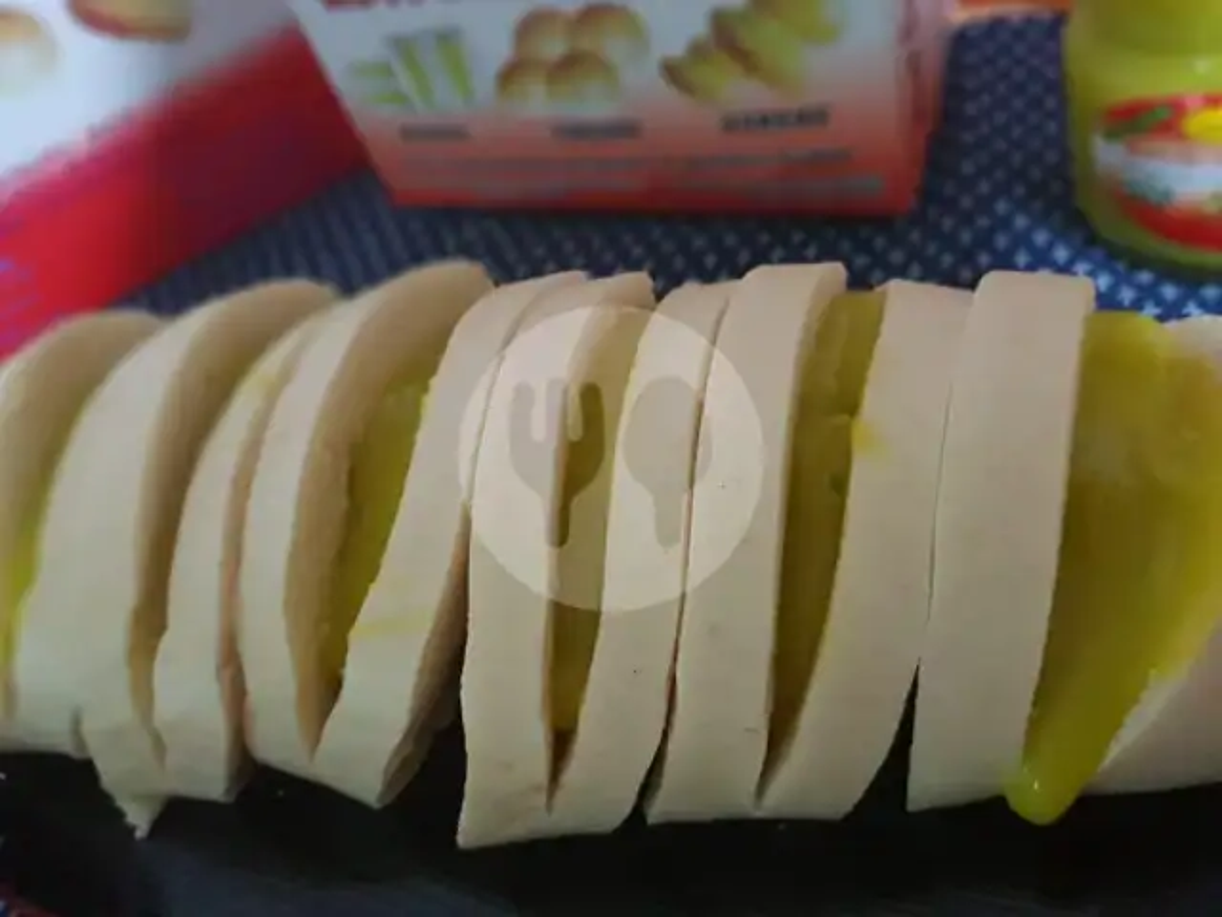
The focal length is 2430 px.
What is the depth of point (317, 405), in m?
0.413
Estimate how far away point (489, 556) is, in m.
0.393
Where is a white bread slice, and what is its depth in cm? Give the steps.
Pixel: (522, 566)
Edges: (487, 841), (562, 291)
Apparent size = √((562 − 487)² + (841 − 291)²) = 555 px
True size ≈ 9.0 cm
Depth = focal length × true size / apparent size = 2430 × 9.0 / 555 = 39.4 cm
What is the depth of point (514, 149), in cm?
53.0
